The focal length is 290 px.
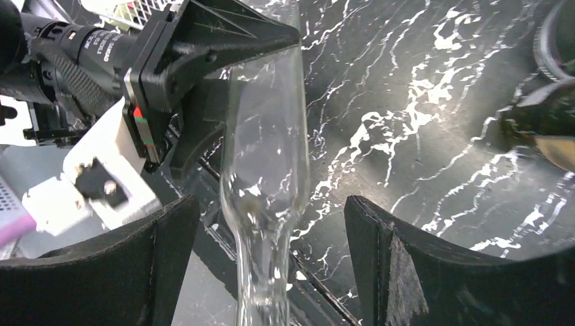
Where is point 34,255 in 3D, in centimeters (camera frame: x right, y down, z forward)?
(-57.1, 20.2, 65.6)

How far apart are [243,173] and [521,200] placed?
0.302m

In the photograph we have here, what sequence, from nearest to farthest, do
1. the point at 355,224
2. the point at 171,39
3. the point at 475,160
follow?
the point at 355,224, the point at 171,39, the point at 475,160

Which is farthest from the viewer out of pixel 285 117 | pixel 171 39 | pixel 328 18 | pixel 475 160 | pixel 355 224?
pixel 328 18

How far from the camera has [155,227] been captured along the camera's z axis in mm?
99

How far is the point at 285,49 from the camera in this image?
214mm

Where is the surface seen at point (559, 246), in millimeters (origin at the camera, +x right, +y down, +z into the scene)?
(280, 82, 299)

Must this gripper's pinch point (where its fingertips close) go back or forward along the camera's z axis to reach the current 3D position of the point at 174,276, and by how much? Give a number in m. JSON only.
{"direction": "back", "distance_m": 0.033}

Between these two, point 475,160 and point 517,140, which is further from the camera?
point 475,160

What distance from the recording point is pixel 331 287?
0.398m

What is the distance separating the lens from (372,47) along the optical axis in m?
0.342

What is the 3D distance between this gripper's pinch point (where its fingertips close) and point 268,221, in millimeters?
33

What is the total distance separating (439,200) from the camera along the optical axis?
336mm

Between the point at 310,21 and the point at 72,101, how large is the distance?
277 mm

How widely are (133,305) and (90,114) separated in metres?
0.172

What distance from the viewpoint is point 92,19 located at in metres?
0.507

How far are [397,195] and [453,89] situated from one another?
0.133m

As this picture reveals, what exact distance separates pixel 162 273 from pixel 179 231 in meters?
0.020

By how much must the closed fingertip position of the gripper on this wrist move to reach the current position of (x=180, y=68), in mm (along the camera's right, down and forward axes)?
(-51, -71, 11)

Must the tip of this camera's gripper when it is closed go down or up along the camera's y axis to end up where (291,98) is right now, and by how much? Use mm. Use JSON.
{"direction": "up", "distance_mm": 64}

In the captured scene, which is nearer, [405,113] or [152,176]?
[405,113]

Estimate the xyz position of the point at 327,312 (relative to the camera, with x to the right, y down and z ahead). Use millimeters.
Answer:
(54, 203, 405)

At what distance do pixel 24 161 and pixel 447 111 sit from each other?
0.803m

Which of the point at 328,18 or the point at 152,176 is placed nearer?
the point at 328,18

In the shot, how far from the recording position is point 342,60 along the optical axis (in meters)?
0.357

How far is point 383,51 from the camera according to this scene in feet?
1.111

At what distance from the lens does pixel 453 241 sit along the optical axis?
33.5 cm
